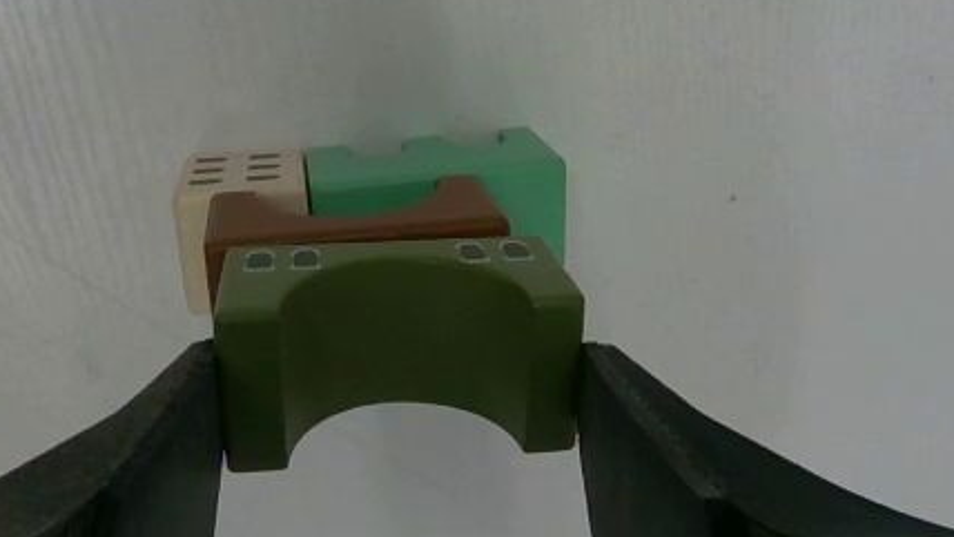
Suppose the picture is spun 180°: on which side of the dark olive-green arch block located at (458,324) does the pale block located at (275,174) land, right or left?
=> Right.
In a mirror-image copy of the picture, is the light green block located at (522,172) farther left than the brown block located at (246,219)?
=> Yes.
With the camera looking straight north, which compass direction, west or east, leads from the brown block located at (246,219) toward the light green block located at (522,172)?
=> East.
